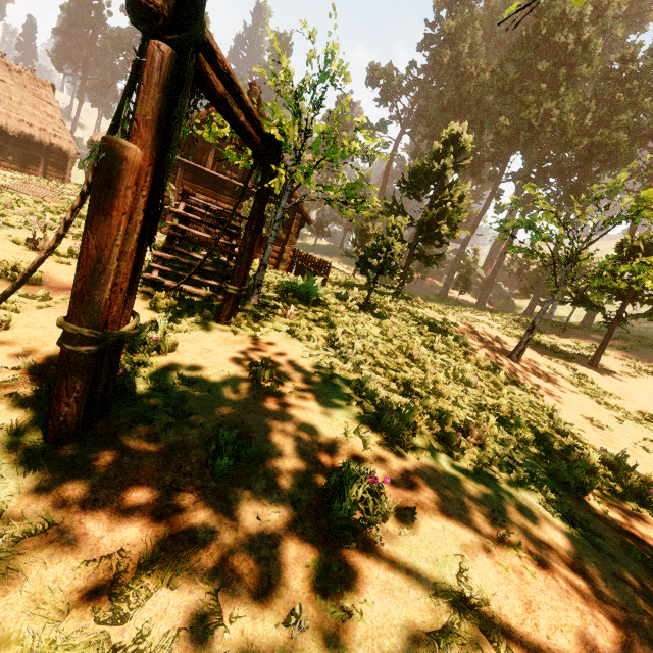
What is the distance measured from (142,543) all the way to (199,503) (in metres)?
0.45

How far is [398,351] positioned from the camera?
8609 millimetres

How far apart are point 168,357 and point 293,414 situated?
1966 millimetres

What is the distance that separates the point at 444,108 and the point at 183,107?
42.4 m

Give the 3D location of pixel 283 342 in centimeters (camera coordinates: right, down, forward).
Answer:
(-83, 30, 628)

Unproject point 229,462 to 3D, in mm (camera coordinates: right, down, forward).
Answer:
(-875, 1224, 2934)

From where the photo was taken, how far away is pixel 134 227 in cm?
259

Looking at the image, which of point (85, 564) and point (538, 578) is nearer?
point (85, 564)

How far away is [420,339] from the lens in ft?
37.4

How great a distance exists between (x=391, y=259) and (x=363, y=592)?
10.4 m

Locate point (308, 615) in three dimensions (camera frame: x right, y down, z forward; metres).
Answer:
(-0.12, 1.89, 2.14)

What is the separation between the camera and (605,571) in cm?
329

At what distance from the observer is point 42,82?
89.0 ft

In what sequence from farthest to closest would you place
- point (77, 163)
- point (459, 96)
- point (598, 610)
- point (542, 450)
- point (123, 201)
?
point (77, 163) > point (459, 96) > point (542, 450) > point (598, 610) > point (123, 201)

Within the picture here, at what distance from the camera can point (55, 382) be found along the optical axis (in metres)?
2.61

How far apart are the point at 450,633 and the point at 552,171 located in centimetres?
3907

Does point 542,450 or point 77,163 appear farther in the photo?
point 77,163

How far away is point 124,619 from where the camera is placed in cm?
182

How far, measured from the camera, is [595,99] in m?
28.0

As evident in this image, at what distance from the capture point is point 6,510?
2.15 m

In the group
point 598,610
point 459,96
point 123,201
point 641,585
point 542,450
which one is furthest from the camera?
point 459,96

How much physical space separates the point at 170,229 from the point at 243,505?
280 inches
